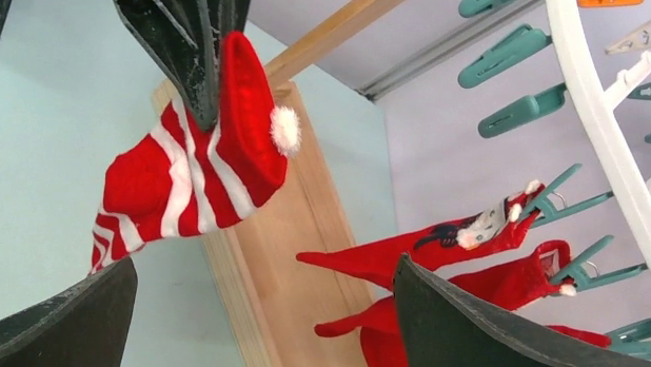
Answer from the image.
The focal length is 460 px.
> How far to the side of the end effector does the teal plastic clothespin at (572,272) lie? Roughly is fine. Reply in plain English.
Centering the tool tip on the teal plastic clothespin at (572,272) calls for a sideways translation of 22 cm to the right.
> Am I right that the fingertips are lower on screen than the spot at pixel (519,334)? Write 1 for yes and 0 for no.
0.
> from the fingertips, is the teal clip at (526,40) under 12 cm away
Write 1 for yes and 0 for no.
0
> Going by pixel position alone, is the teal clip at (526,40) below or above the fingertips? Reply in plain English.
In the photo, the teal clip at (526,40) is above the fingertips.
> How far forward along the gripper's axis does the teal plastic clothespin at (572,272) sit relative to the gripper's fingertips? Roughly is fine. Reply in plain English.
The approach-axis offset between the TCP and the teal plastic clothespin at (572,272) is 9 cm.
